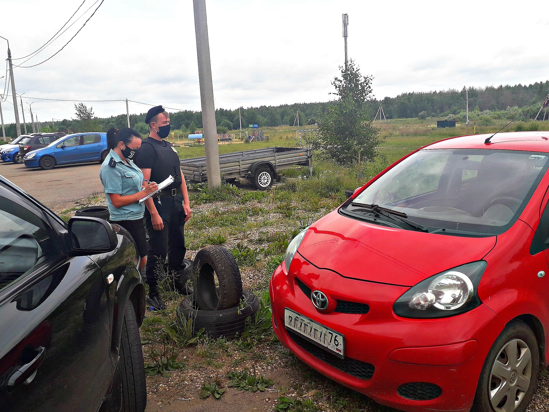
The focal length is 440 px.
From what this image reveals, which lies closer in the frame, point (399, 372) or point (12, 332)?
point (12, 332)

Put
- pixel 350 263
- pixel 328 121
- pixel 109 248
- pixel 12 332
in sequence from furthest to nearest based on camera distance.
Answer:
pixel 328 121 → pixel 350 263 → pixel 109 248 → pixel 12 332

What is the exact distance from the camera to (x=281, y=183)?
42.4ft

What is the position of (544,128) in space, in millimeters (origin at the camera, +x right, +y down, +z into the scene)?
(18183, -5224, 29072)

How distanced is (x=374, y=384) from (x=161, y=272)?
286 cm

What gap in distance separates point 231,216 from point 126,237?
5.74m

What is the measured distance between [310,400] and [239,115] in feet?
231

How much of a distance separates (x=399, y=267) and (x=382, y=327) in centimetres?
36

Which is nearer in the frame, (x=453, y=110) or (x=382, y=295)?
(x=382, y=295)

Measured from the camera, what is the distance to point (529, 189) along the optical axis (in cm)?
275

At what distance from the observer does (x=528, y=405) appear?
2588mm

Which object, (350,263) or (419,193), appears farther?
(419,193)

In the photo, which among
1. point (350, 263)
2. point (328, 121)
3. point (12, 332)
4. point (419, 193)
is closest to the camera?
point (12, 332)

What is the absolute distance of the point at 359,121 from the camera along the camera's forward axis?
13672mm

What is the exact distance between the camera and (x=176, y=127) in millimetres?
77701

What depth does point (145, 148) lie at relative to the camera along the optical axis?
15.0 ft

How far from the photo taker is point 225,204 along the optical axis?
33.6ft

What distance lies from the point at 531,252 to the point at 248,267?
361cm

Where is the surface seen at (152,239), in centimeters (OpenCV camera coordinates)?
(-127, 35, 462)

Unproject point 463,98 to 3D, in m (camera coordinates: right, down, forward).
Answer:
(27.84, -15.80, 63.89)

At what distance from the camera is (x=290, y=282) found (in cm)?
299

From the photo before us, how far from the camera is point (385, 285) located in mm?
2409

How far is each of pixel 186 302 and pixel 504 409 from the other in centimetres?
264
